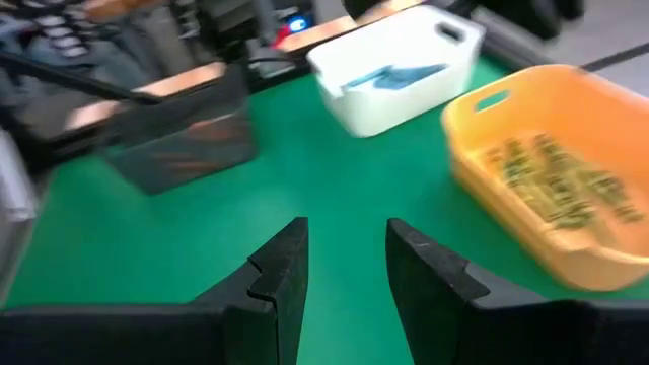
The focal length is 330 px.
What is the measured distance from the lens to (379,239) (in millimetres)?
331

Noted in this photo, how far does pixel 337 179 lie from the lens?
398mm

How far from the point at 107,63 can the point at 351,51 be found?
177.3 cm

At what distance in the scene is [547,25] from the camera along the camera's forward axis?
0.186m

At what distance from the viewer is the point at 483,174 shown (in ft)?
0.984

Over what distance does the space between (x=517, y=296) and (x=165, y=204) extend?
1.450ft

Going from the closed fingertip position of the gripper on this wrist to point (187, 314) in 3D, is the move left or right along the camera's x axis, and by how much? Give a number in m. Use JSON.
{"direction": "left", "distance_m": 0.024}

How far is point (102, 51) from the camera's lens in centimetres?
158.0

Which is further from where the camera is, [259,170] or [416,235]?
[259,170]

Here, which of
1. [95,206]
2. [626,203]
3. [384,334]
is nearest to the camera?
[384,334]

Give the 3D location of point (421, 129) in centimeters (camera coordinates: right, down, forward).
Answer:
(12.8, -6.6, 42.6)

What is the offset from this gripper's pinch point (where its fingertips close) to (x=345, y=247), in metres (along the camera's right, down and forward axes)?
(0.012, 0.050, 0.223)

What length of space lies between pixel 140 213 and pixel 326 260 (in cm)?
26.5

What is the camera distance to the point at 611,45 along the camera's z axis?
176.6cm

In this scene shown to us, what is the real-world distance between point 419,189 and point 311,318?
0.177 metres

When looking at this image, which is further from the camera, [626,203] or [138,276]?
[138,276]

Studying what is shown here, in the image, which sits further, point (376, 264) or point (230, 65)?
point (230, 65)

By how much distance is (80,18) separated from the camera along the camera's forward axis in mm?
1406

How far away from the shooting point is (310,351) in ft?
0.895

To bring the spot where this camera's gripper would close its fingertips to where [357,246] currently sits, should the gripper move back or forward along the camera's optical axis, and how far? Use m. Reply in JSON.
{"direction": "forward", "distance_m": 0.221}

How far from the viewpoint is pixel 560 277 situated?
10.46 inches

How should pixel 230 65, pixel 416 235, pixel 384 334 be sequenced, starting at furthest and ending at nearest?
pixel 230 65, pixel 384 334, pixel 416 235

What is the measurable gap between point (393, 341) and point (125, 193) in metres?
0.407

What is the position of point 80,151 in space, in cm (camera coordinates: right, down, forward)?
(-40.7, -4.8, 54.9)

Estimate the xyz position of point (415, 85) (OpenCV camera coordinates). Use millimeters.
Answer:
(114, -116, 405)

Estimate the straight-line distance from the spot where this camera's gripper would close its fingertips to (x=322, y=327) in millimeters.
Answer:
206

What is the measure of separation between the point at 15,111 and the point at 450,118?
61.6cm
